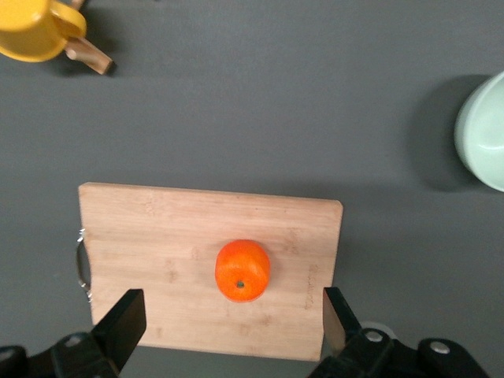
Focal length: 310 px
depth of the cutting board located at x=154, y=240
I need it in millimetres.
around 400 millimetres
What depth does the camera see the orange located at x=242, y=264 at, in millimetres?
around 344 millimetres
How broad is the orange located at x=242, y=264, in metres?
around 0.063 metres
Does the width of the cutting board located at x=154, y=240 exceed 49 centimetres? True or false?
false
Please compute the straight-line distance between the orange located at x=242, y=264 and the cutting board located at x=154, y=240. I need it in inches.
around 5.2 inches
